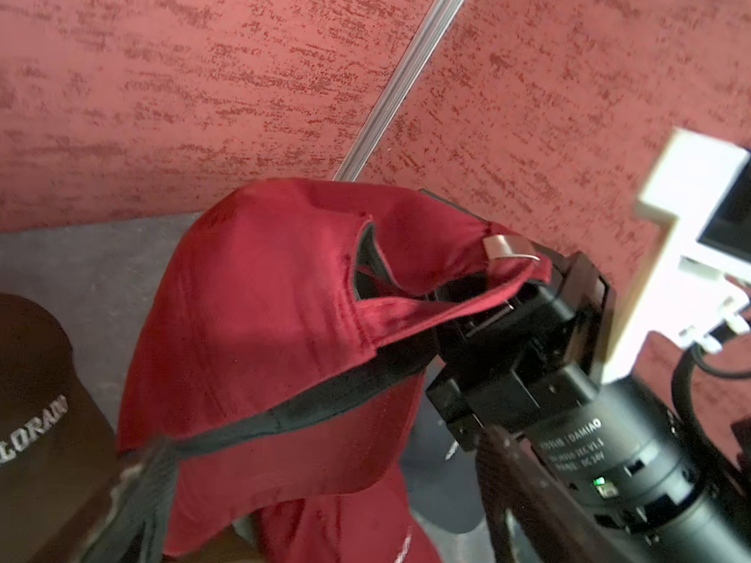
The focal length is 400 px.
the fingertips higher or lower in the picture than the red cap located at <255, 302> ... lower
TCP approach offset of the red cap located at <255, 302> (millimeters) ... 61
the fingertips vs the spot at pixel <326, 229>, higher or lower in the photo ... lower
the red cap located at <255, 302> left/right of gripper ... left
